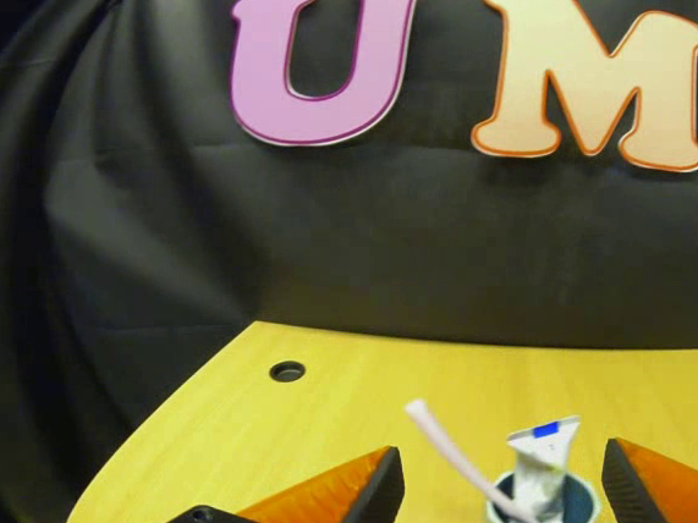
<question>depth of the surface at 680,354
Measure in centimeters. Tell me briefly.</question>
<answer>Maybe 47.0 cm.</answer>
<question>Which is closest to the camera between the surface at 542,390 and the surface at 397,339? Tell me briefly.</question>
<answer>The surface at 542,390 sits closer.</answer>
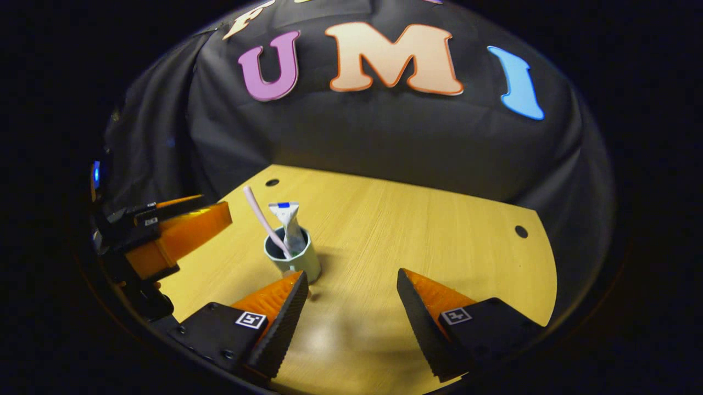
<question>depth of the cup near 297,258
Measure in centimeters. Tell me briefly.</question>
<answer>Maybe 23.4 cm.</answer>
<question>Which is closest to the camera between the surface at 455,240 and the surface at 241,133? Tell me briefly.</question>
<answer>The surface at 455,240 sits closer.</answer>
